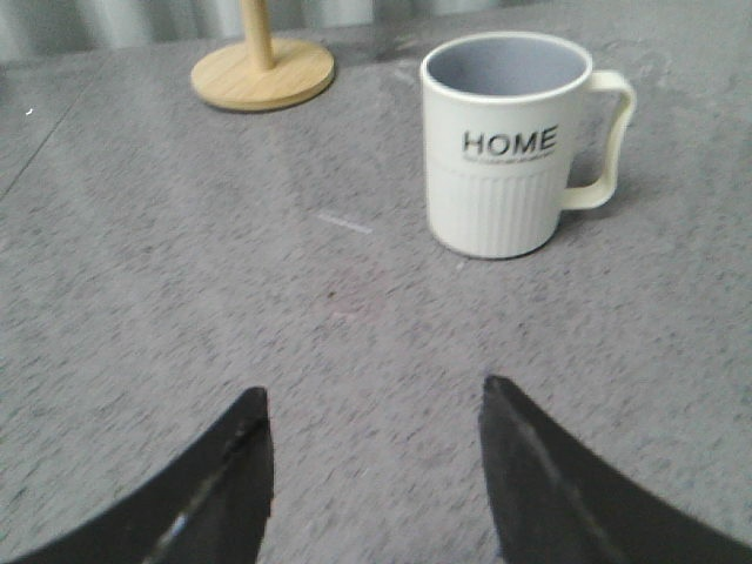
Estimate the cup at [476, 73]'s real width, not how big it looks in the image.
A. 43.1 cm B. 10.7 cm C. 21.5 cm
B.
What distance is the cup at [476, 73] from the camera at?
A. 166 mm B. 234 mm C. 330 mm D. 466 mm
C.
